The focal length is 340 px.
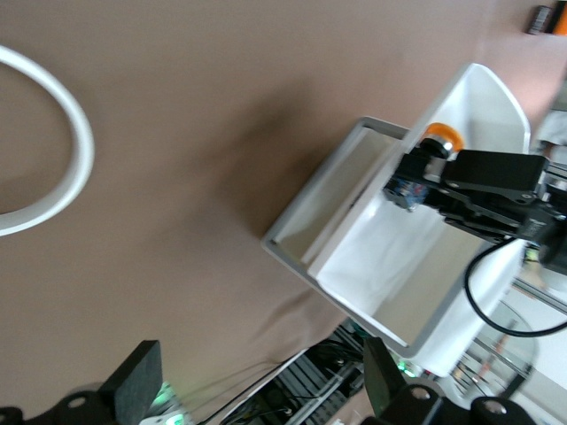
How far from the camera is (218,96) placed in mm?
399

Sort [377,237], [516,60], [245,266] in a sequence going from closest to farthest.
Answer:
[377,237] < [245,266] < [516,60]

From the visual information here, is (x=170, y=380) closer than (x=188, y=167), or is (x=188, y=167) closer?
(x=188, y=167)

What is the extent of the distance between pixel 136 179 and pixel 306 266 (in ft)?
0.862

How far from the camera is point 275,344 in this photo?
768 millimetres

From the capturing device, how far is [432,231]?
0.488 m

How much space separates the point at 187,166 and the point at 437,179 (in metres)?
0.279

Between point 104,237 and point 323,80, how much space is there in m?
0.357

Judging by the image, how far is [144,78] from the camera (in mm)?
338

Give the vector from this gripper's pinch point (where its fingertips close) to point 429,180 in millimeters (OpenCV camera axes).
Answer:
(143, -96, 154)

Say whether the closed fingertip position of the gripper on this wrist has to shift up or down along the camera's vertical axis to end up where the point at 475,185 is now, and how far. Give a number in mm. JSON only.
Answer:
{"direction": "up", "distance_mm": 88}

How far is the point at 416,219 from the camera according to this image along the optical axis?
0.474 meters

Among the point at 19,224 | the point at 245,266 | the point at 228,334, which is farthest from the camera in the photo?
the point at 228,334

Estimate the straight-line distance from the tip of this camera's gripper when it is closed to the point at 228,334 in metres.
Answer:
0.502

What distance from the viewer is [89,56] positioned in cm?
30.1

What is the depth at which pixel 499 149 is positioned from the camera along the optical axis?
17.37 inches

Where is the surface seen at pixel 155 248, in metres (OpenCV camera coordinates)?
(-0.168, 0.041, 0.441)

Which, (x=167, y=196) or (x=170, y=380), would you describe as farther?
(x=170, y=380)

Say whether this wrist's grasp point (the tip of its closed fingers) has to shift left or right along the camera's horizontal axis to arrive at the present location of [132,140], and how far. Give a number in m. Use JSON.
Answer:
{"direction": "left", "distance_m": 0.151}

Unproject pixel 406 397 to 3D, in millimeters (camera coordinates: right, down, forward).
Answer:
(36, 55, 102)

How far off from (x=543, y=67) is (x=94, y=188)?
1296 millimetres

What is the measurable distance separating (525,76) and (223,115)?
3.312 ft

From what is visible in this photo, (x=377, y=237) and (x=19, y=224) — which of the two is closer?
(x=19, y=224)

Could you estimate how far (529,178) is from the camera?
268 mm

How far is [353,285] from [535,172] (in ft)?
0.847

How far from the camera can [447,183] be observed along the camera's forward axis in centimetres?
30.9

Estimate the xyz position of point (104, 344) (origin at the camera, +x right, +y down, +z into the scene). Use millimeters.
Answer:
(-244, 173, 459)
